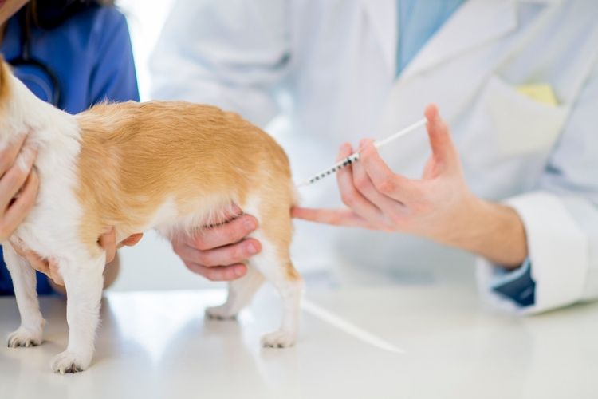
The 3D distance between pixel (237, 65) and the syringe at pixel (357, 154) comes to 1.3 feet.
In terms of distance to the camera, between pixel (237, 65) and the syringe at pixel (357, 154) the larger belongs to pixel (237, 65).
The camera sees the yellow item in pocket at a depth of 4.5 feet.
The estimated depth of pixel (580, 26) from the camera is 4.5 feet.
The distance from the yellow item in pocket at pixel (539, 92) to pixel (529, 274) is 0.8 feet.
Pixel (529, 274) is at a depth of 4.2 feet.
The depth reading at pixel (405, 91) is 4.5 feet.
